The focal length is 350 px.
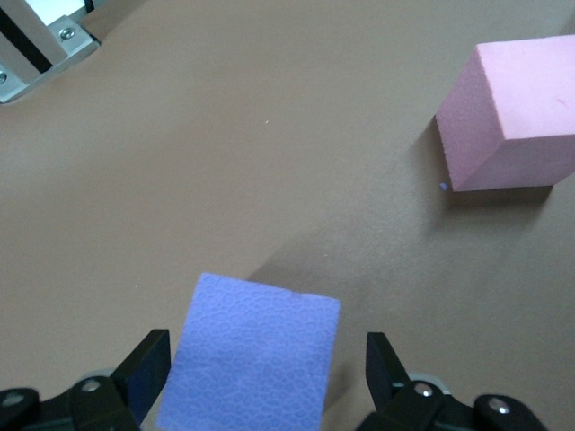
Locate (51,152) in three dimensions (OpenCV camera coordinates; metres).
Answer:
(-0.165, -0.047, 0.239)

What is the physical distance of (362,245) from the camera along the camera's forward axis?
207 mm

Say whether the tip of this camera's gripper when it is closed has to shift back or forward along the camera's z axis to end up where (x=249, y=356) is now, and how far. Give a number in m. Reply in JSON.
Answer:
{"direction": "back", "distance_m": 0.032}

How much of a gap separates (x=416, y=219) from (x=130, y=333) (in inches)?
7.04

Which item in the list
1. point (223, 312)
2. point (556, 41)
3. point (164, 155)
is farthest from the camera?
point (164, 155)

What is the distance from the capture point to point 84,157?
236 mm

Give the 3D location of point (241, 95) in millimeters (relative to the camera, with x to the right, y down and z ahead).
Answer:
(-35, -88, 248)

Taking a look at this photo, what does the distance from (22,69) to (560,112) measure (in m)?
0.333

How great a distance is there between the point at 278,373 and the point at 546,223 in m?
0.184

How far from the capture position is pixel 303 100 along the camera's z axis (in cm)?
24.5

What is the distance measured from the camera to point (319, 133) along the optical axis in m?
0.235

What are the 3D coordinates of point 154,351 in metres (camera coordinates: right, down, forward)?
(-0.053, 0.052, 0.135)

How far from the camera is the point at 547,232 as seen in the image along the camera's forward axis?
0.204 metres

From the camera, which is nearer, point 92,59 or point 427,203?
point 427,203

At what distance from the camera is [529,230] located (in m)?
0.205

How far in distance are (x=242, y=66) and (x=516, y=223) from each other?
0.212 metres

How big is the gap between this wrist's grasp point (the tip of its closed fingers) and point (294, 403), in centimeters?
4.1

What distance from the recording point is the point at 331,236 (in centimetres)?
20.9

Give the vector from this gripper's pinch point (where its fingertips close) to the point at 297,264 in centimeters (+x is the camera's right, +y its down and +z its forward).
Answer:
(1.5, -3.6, 4.0)

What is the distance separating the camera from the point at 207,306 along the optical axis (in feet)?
0.457

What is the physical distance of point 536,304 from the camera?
0.190 meters

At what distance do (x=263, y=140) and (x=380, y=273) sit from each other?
115 millimetres

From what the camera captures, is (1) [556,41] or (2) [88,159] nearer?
(1) [556,41]

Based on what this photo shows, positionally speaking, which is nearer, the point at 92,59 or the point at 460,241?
the point at 460,241

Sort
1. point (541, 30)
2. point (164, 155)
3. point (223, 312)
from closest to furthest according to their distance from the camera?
1. point (223, 312)
2. point (164, 155)
3. point (541, 30)

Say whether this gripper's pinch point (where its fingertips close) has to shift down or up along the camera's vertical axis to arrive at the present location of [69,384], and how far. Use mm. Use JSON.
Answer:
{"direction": "down", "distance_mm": 27}

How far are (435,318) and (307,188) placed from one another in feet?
0.347
